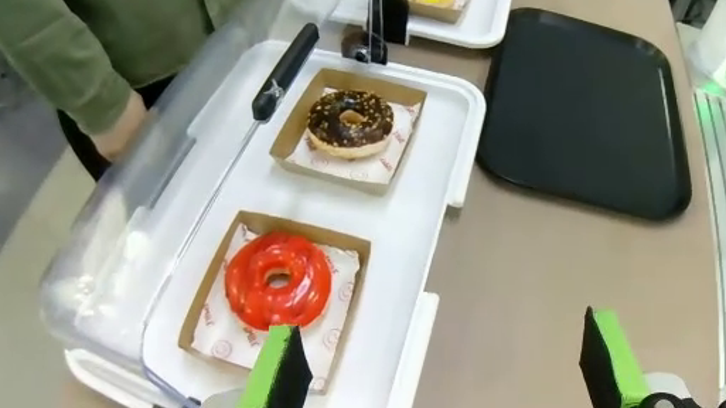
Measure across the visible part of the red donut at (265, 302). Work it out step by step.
Physical size ≈ 9.0 cm
Edges: (225, 281), (330, 281)
Size in pixels = 330 − 225 = 105 px
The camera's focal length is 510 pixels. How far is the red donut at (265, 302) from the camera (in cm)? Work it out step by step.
Depth = focal length × physical size ÷ size in pixels = 510 × 9.0 ÷ 105 = 43.7 cm
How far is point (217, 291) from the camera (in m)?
0.429
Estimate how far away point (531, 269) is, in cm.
48.1
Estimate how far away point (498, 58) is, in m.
0.663
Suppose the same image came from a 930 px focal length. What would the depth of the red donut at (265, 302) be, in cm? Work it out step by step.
Depth = focal length × physical size ÷ size in pixels = 930 × 9.0 ÷ 105 = 79.7 cm
